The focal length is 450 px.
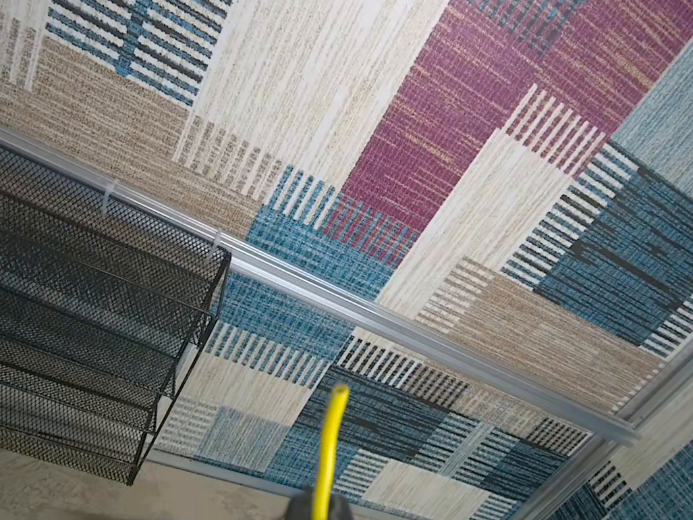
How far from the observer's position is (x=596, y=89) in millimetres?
565

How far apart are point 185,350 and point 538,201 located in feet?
1.713

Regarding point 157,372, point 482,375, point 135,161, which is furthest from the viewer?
point 482,375

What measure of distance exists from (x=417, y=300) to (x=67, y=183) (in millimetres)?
484

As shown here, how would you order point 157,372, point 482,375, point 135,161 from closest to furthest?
point 135,161 < point 157,372 < point 482,375

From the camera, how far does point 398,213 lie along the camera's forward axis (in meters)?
0.614

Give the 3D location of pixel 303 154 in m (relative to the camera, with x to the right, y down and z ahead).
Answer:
(-0.055, -0.121, 0.558)

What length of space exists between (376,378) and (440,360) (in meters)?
0.121

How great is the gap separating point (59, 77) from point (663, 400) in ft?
3.388

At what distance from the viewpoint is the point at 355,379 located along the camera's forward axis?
76.0cm

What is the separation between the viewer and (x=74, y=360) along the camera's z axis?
0.622 metres

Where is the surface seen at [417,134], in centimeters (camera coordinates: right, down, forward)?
(8.5, -14.5, 56.3)

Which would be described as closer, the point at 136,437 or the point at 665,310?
the point at 136,437

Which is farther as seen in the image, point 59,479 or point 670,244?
point 670,244

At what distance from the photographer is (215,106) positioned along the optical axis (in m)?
0.517

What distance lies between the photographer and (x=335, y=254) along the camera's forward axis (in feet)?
2.081

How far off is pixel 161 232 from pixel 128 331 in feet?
0.593

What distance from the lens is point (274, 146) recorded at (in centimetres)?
54.9

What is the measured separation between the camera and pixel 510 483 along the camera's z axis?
94.6 cm

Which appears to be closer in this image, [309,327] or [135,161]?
[135,161]

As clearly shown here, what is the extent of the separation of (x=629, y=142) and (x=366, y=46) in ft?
1.204

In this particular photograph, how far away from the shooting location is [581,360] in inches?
31.48

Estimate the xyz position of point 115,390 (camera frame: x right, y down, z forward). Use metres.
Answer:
(-0.347, 0.182, 0.659)
